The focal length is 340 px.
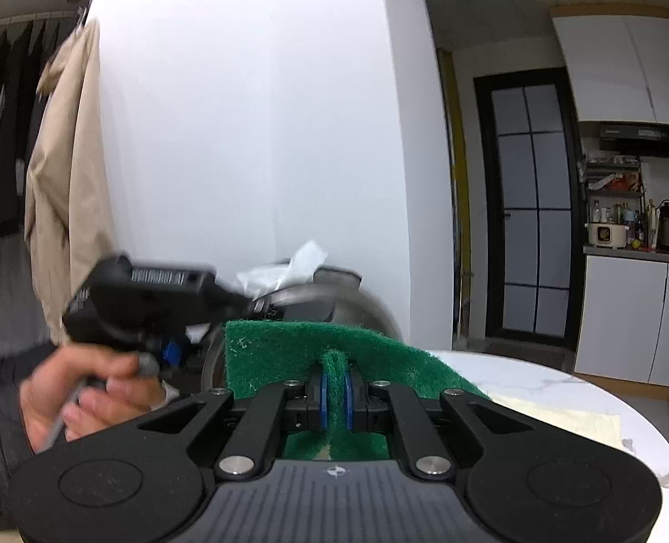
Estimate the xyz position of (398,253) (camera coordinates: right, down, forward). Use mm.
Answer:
(138, -39, 715)

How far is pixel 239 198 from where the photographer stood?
2.934 ft

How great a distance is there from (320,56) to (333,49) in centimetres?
4.5

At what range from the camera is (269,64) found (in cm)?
88.7

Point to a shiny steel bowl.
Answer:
[363,312]

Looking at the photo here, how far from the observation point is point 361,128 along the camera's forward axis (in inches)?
28.38

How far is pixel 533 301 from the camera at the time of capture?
198.7cm

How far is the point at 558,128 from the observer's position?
5.507ft

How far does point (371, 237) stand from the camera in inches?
29.65

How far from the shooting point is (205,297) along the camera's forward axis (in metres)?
0.163

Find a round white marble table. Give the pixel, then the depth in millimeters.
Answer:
(566, 389), 335 millimeters

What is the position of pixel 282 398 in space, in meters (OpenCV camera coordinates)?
(-0.014, 0.034, 0.086)

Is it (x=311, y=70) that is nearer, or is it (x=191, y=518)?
(x=191, y=518)

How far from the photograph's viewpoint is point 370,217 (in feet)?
2.454

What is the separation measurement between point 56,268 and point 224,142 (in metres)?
0.546

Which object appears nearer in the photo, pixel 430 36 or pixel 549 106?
pixel 430 36

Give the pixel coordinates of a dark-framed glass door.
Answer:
(530, 209)

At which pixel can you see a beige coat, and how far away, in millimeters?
(66, 173), 479 millimeters

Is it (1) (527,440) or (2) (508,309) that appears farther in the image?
(2) (508,309)

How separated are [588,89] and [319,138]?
5.124 feet

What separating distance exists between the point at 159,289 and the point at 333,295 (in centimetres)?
10.1
